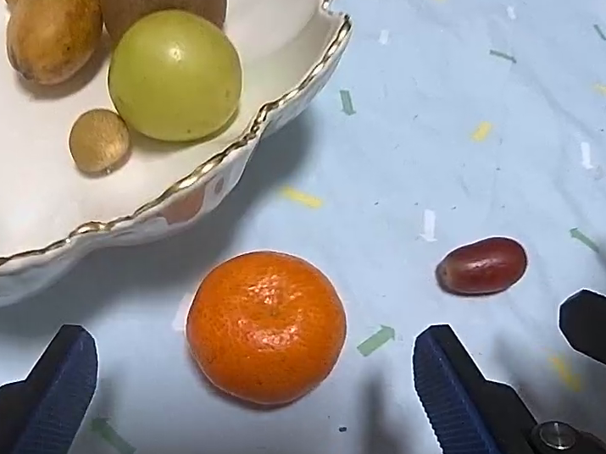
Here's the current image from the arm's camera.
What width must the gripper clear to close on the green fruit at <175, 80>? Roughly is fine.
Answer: About 5 centimetres
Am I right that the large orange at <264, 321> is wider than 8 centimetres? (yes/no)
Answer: No
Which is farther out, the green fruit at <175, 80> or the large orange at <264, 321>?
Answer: The green fruit
